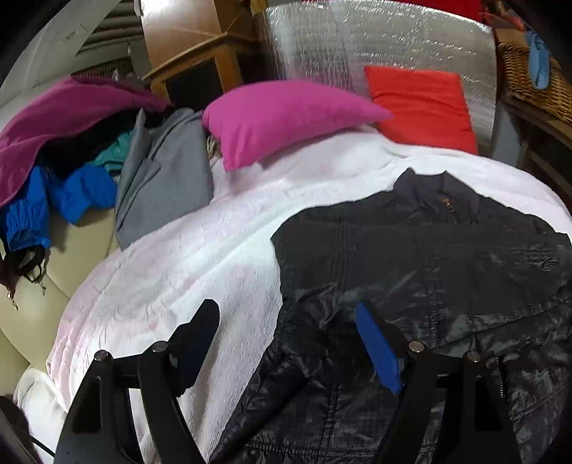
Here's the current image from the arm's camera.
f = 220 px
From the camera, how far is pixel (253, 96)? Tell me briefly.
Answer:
Roughly 38 cm from the viewpoint.
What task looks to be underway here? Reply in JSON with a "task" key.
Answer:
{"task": "handling or folding a garment on a bed"}
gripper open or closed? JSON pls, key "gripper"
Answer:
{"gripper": "open"}
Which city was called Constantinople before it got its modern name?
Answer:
Istanbul
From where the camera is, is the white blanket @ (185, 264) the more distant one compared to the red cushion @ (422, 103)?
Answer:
no
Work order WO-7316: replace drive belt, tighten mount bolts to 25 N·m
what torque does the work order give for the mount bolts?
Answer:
25 N·m
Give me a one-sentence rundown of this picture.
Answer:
Black gripper fingers with a blue part reach over a dark shiny garment on a speckled white bed cover, with cushions, a silver sheet and a heap of clothes around it.
